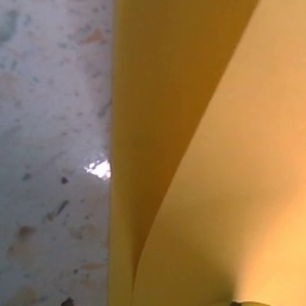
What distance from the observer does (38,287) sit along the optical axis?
0.211 feet

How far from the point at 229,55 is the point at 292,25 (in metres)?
0.011

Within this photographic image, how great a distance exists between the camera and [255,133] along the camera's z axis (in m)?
0.070

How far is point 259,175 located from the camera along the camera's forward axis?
7.5 centimetres

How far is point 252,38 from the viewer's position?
0.198 ft

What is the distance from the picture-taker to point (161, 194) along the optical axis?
2.62 inches

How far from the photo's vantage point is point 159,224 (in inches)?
2.71

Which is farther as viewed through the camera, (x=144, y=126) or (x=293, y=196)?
(x=293, y=196)

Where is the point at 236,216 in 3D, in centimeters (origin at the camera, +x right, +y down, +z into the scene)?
(1.4, 1.1, 7.7)

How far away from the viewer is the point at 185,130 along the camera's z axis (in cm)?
6.3

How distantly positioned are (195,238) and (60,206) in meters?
0.023

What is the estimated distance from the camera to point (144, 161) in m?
0.064

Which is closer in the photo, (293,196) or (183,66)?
(183,66)

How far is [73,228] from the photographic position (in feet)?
0.211

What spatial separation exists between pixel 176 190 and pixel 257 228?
2.3 cm

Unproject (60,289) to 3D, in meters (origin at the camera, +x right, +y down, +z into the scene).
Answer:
(-0.013, 0.019, 0.066)

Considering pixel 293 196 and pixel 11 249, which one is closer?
pixel 11 249

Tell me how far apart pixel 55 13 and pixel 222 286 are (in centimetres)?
5.6

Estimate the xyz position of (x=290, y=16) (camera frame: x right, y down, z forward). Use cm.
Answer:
(1.9, -1.9, 6.2)

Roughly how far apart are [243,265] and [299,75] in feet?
0.121
